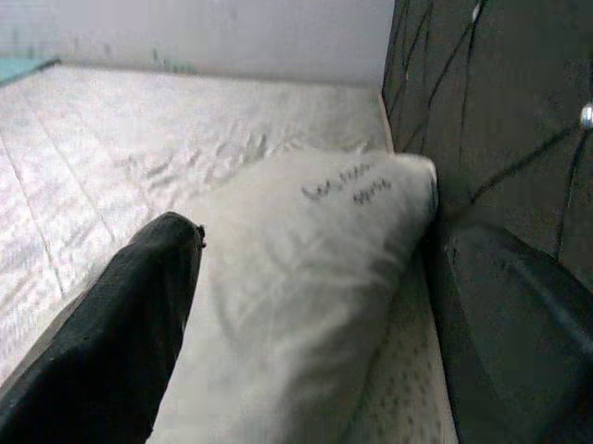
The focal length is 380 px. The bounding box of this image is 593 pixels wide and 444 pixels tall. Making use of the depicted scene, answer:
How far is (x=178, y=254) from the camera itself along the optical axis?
8.2 cm

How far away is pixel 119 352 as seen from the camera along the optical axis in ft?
0.20

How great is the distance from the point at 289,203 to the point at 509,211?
227 millimetres

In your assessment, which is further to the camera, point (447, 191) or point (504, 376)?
point (447, 191)

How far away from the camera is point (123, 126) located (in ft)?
3.27

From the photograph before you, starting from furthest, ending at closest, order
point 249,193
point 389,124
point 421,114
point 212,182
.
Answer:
point 389,124 > point 212,182 > point 421,114 > point 249,193

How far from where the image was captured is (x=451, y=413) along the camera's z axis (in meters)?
0.42

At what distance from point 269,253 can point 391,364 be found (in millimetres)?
218

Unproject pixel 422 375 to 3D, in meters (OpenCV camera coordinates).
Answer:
(0.148, 0.187, 0.449)

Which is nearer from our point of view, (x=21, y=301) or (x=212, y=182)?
(x=21, y=301)

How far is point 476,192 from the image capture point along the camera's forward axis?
1.353 feet

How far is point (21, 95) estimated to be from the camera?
45.07 inches

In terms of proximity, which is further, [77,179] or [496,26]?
[77,179]

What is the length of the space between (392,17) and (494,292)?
128.6 cm

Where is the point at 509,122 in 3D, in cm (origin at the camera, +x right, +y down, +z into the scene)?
(19.7, -9.0, 35.3)

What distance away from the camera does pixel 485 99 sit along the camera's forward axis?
0.41m

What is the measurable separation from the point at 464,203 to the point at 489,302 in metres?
0.40

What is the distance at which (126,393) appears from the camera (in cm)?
6.3

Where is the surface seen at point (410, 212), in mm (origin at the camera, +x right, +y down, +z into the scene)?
(152, -8, 510)

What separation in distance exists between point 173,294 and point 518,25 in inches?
16.12

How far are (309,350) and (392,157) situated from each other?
370 mm

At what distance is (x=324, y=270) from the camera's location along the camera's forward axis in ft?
1.25

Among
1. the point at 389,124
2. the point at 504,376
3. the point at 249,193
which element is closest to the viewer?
the point at 504,376
